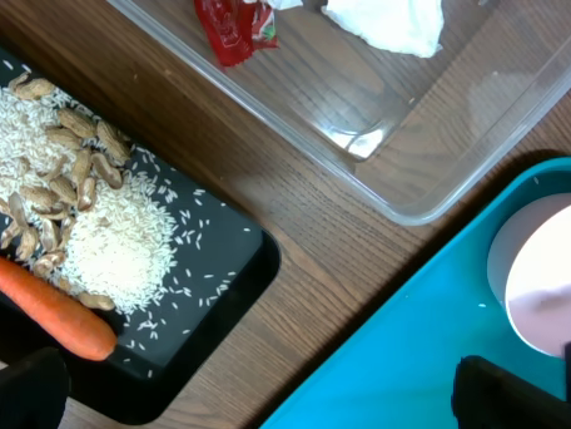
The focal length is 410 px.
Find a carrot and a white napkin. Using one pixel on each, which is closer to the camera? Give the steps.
Carrot: at (64, 317), depth ~ 29.3 cm
White napkin: at (398, 24), depth ~ 24.7 cm
Depths: 24.7 < 29.3
Closer to the camera: white napkin
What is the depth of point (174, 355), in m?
0.331
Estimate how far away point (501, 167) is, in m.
0.293
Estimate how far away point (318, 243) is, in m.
0.307
